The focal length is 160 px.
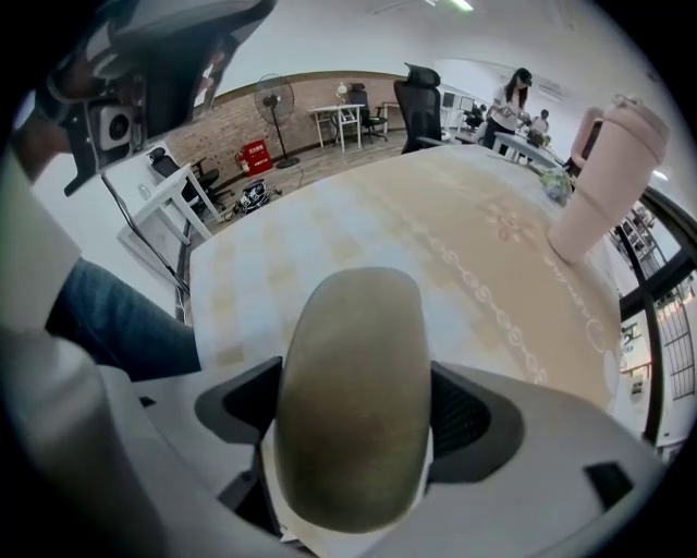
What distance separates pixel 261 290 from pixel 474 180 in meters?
0.42

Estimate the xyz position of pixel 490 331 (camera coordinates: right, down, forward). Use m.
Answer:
(0.124, 0.046, 0.118)

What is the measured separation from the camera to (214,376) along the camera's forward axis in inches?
4.60

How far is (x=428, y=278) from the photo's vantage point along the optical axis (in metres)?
0.15

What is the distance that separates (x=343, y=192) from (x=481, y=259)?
22.2cm

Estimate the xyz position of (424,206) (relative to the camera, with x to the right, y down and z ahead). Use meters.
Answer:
(0.105, -0.107, 0.215)

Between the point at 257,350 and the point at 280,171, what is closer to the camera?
the point at 257,350

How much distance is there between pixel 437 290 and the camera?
14.5 centimetres

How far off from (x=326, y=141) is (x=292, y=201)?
3.66 metres

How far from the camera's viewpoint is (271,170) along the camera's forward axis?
2.35m

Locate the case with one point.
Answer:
(351, 381)

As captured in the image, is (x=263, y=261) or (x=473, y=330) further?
(x=263, y=261)

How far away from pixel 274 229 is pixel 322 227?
7.2 centimetres

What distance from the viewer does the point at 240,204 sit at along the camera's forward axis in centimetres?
159.7

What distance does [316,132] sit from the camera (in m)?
2.50

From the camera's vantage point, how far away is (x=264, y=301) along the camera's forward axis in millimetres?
155

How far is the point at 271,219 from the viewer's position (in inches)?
9.01

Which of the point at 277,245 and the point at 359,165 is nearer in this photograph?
the point at 277,245
